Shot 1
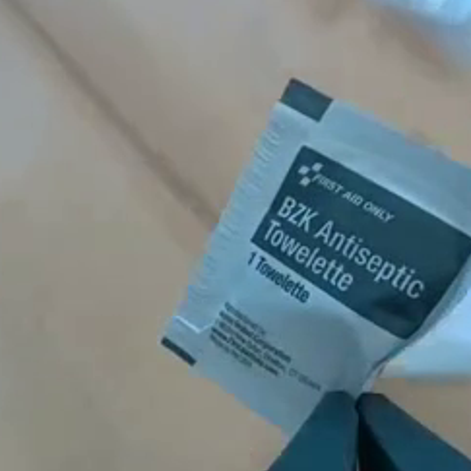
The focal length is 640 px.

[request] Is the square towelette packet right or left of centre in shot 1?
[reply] Right
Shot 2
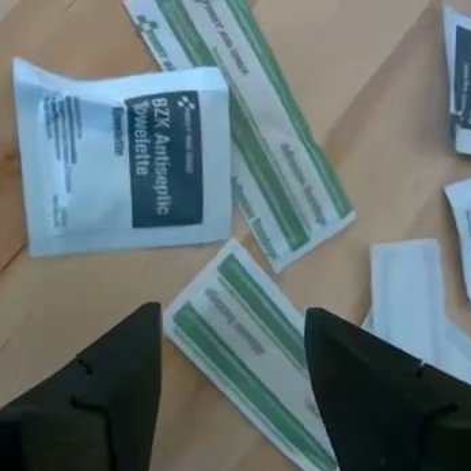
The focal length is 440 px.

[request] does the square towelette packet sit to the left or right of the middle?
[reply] Left
